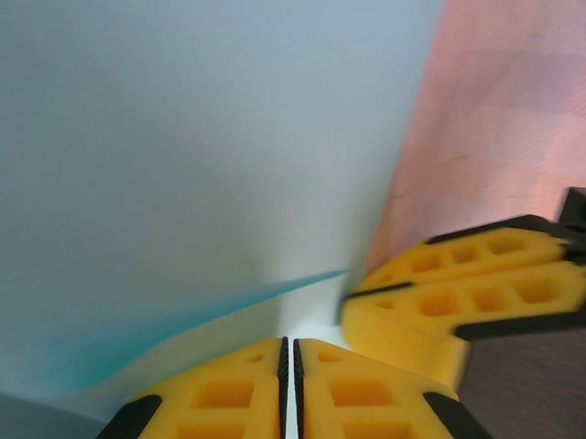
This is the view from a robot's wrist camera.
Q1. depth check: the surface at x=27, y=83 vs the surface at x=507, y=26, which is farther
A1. surface at x=507, y=26

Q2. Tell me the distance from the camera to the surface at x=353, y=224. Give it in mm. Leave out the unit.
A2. 104

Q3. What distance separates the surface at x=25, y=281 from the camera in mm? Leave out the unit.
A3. 50

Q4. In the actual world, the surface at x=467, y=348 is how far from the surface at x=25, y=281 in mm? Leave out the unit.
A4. 87

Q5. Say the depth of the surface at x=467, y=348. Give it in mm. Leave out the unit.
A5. 82

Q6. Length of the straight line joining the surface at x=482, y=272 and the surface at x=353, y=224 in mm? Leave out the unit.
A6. 40

